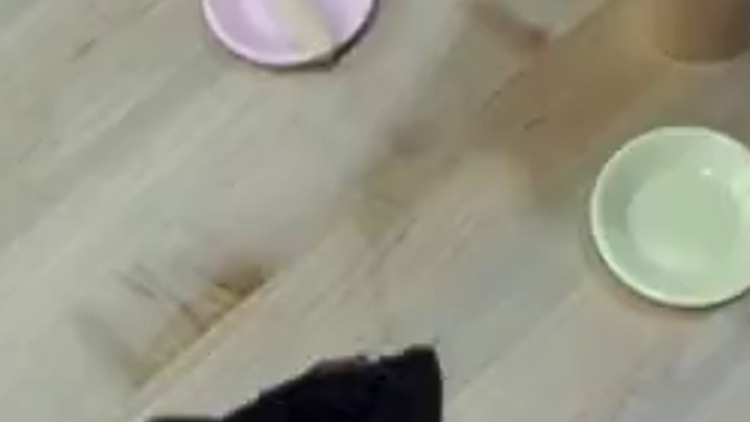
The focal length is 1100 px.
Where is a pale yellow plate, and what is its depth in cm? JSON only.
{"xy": [688, 203], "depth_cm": 46.1}
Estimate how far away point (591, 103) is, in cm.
48.3
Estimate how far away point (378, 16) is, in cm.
50.1
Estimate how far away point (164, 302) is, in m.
0.465
